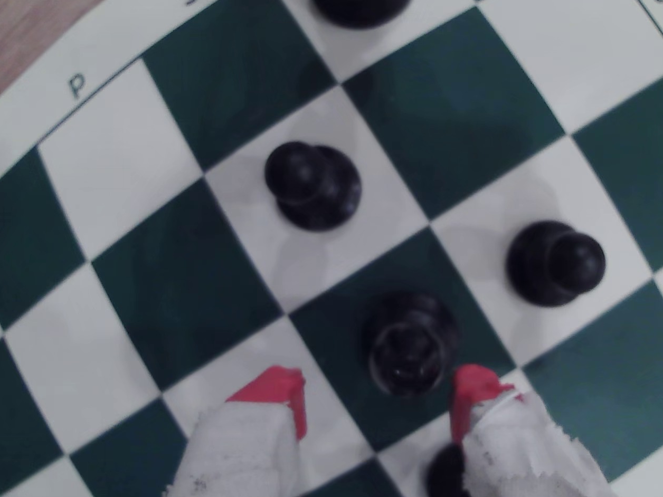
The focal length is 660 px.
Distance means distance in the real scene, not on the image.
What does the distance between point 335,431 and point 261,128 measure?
0.07m

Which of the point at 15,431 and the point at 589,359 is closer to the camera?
the point at 589,359

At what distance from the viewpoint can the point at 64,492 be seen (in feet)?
0.50

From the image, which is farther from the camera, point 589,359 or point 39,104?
point 39,104

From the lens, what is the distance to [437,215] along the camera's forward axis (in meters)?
0.14

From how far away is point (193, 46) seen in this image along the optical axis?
14.9 cm

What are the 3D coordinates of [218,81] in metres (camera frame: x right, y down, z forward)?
(-0.027, -0.039, 0.147)

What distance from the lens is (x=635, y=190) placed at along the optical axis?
13.2 centimetres

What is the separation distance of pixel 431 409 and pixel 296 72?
0.268 feet

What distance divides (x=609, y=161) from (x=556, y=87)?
0.02m

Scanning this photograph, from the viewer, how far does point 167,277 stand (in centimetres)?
14.8

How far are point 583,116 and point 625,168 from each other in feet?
0.05

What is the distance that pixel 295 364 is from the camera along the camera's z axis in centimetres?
14.3

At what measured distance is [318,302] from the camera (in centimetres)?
14.2

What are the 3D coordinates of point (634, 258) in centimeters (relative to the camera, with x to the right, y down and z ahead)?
(6.7, 0.2, 13.2)

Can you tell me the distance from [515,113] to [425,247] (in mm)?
36

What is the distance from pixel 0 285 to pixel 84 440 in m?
0.05

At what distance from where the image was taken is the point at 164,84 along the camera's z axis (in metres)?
0.15

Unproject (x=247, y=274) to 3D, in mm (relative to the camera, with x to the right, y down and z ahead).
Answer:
(-19, 6, 145)

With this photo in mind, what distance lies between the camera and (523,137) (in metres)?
0.14
